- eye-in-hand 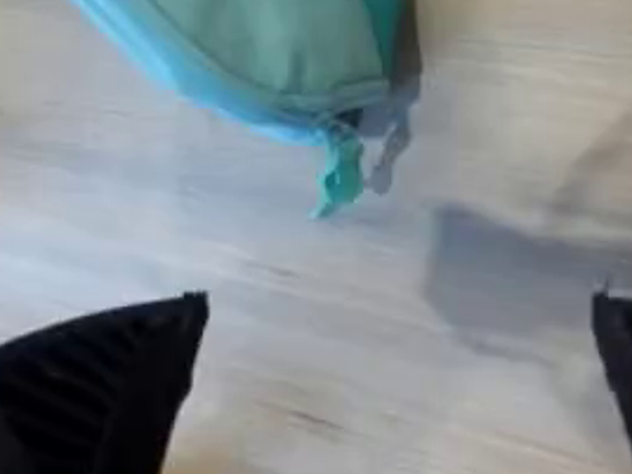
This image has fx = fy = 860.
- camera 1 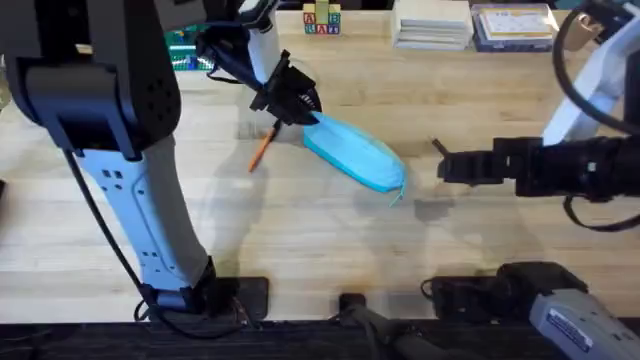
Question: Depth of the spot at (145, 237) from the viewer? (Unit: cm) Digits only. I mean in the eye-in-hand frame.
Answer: 39.6

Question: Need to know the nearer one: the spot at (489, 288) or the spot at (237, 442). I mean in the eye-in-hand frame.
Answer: spot at (489, 288)

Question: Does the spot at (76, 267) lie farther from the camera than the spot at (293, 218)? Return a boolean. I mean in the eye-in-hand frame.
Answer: True

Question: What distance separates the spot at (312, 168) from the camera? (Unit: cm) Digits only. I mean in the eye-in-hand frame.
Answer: 35.4

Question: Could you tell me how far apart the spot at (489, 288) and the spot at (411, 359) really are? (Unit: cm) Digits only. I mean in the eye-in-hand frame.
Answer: 4.6

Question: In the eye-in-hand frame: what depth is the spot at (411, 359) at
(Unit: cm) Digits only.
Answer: 34.9

